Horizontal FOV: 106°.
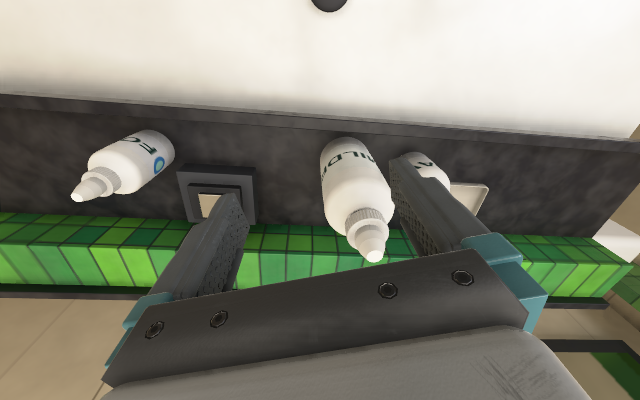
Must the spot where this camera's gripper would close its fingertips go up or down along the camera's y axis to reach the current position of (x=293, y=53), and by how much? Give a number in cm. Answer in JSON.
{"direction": "up", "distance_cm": 25.4}

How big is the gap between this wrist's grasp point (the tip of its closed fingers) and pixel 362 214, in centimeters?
12.4

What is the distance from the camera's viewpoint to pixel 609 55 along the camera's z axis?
1.454ft

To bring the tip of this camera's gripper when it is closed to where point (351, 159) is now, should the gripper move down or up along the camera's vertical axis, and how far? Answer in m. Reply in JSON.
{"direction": "up", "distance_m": 0.054}

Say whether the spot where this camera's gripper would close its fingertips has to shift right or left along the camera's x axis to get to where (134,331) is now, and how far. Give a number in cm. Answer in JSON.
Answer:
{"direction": "left", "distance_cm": 4.6}

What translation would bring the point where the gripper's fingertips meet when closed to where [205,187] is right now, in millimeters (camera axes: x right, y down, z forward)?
(-195, -19, 265)

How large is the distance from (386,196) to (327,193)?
0.073 meters

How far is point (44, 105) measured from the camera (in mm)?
362

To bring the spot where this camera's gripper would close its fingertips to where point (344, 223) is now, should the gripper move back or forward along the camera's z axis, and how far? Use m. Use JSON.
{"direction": "forward", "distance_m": 0.137}

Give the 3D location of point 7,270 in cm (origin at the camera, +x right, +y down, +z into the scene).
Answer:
(-58.3, 13.2, 45.2)

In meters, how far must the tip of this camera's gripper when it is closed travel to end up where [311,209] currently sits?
0.360

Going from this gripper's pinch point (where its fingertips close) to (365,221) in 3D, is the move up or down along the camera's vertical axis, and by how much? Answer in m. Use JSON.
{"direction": "down", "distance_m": 0.026}

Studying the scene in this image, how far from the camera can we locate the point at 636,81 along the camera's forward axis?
46.8 cm

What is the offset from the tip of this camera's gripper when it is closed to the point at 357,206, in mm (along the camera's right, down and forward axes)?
(47, 10, 126)

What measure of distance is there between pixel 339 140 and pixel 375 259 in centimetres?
23.8

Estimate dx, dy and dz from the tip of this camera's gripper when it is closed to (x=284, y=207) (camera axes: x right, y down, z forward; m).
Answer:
(-0.071, 0.019, 0.354)

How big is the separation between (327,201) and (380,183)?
6.8cm

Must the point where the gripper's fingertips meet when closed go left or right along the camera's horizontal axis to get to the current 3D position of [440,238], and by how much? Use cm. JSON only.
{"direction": "right", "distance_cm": 4.5}

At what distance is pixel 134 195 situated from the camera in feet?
1.575

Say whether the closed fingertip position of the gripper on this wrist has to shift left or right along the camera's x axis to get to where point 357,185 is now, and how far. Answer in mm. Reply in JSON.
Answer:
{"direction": "right", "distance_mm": 48}
